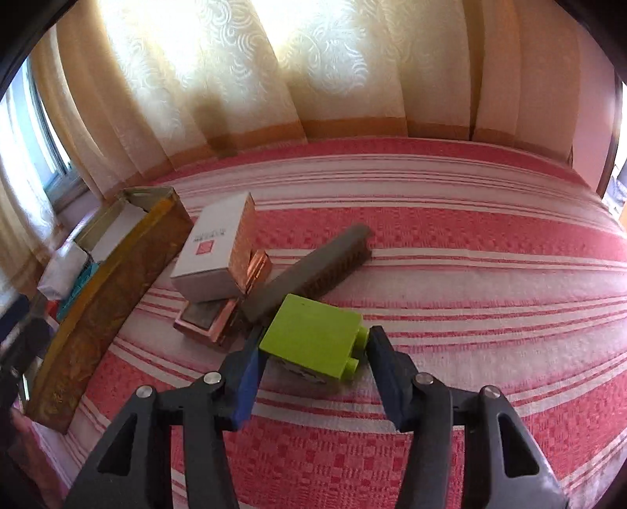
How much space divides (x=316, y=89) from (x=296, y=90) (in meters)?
0.029

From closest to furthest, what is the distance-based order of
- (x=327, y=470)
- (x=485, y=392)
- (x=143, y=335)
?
1. (x=485, y=392)
2. (x=327, y=470)
3. (x=143, y=335)

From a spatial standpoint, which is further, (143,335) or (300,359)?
(143,335)

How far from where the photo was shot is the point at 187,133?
0.307 meters

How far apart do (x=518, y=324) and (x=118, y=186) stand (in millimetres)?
693

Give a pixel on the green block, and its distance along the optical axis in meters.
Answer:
(310, 329), 0.104 meters

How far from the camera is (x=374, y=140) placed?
300 mm

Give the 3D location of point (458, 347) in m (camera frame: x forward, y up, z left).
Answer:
(0.112, -0.043, -0.079)

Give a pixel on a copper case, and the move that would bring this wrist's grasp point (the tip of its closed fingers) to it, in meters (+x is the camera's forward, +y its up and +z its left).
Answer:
[212,321], offset (0.001, 0.006, 0.062)

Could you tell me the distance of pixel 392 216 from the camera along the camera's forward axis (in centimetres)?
18.9

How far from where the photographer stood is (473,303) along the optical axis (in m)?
0.126

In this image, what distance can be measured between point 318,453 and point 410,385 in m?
0.060

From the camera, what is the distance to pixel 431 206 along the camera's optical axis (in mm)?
191

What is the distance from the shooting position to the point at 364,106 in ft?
0.889

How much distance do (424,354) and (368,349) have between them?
0.036 m

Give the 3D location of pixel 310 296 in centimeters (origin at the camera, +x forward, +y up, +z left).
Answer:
(14.2, -1.6, 0.3)

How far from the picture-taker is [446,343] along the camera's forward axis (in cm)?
11.5

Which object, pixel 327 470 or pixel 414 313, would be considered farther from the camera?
pixel 414 313

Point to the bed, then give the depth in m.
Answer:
[470,235], 0.161 m

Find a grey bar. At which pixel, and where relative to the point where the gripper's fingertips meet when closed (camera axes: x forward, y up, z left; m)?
[314,266], offset (0.004, 0.038, 0.002)

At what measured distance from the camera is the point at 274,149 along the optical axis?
33.4cm
